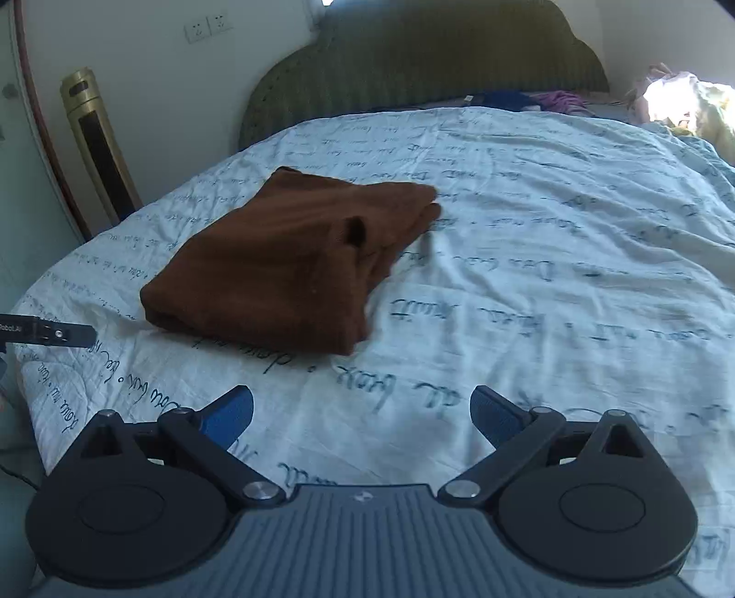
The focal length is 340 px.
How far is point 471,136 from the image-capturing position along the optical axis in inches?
20.86

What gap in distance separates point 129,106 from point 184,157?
32.4 cm

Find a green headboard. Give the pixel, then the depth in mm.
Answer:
(427, 60), 1123 mm

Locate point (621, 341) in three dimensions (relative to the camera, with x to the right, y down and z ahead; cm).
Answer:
(15.4, 2.0, 16.2)

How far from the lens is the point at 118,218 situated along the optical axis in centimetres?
90.4

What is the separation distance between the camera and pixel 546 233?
0.860ft

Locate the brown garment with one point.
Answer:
[284,257]

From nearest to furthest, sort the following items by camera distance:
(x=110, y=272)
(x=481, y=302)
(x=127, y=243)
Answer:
(x=481, y=302)
(x=110, y=272)
(x=127, y=243)

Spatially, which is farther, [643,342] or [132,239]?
[132,239]

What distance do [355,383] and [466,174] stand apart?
33.4 centimetres

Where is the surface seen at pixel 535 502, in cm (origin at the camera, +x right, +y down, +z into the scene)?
(3.1, 3.5, 4.9)

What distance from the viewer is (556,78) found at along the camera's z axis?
131.8 cm

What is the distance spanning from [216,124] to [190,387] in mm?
1210

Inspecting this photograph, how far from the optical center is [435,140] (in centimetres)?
54.4

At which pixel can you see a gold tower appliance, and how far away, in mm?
(99, 141), 748 mm

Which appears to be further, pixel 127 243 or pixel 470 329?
pixel 127 243

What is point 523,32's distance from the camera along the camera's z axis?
1128 mm

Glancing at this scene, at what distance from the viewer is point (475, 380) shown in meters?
0.174

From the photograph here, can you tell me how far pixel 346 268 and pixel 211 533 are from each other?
0.585 feet

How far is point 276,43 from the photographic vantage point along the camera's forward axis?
0.964m
